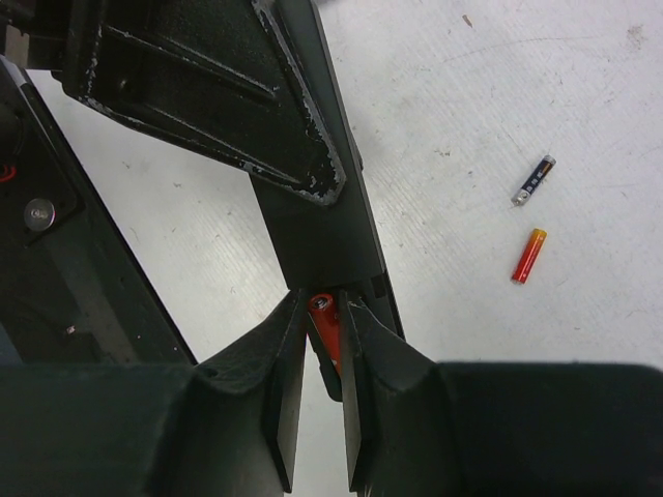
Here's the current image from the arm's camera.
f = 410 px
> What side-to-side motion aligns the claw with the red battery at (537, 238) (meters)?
right by 0.160 meters
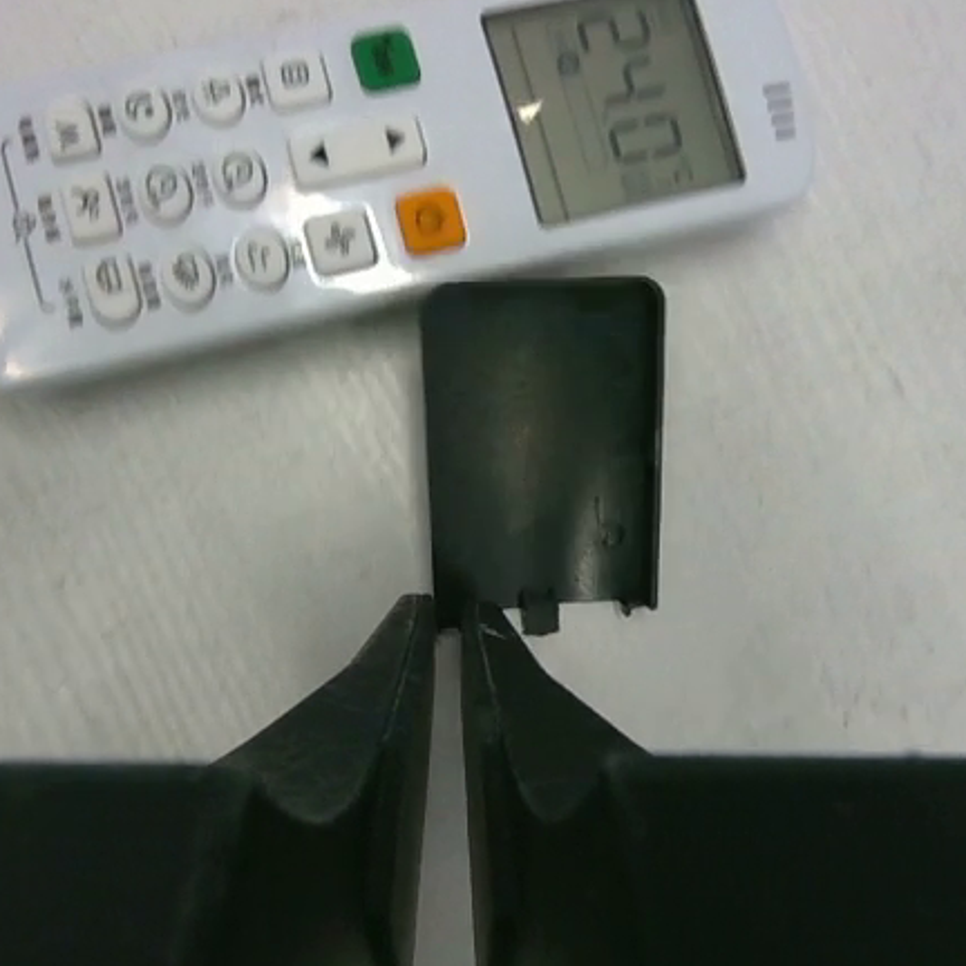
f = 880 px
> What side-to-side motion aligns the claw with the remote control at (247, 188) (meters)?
left by 0.029 meters
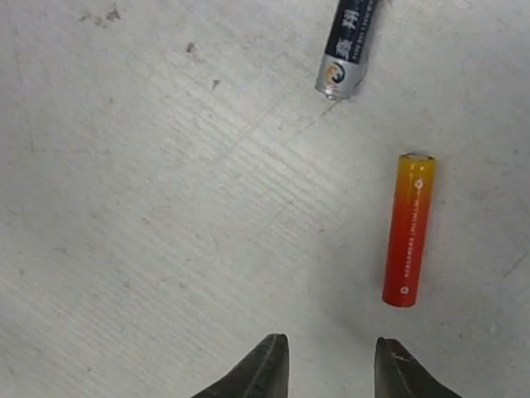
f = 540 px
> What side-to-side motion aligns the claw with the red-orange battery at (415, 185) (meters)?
right by 0.023 meters
